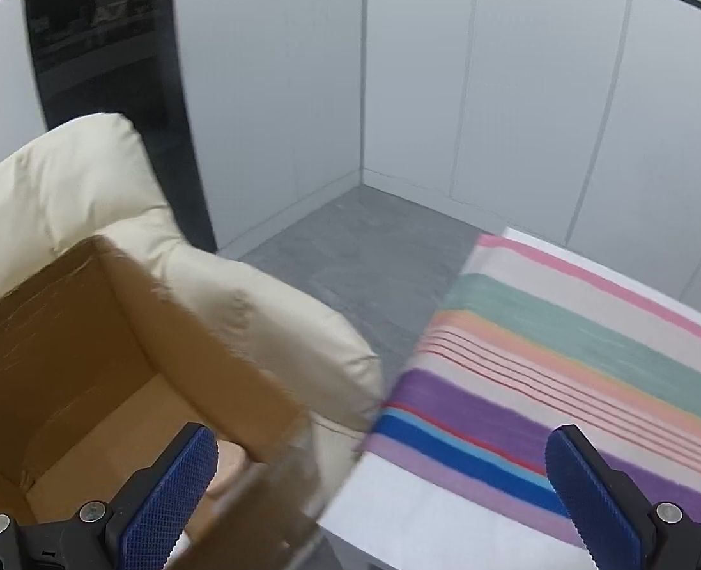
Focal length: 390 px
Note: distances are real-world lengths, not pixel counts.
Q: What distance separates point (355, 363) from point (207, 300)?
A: 20 cm or so.
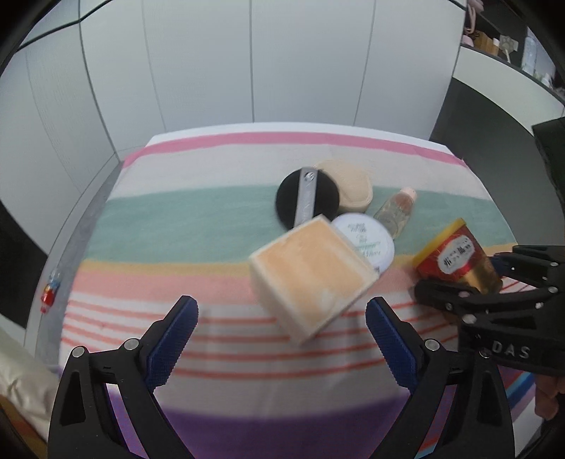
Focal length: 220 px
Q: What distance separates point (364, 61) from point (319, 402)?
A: 101 cm or so.
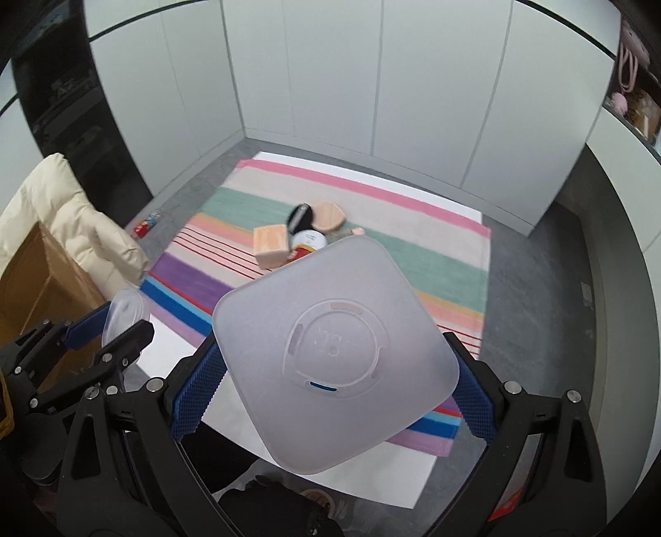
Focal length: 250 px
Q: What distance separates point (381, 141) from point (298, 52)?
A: 61 cm or so.
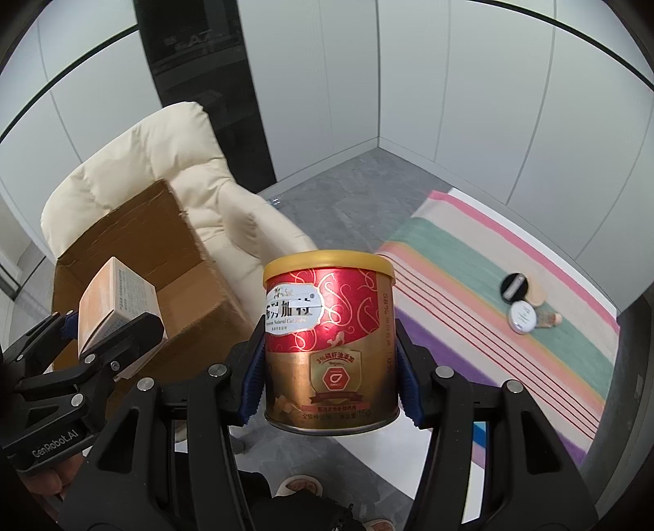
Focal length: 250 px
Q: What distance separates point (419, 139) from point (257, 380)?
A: 146 cm or so.
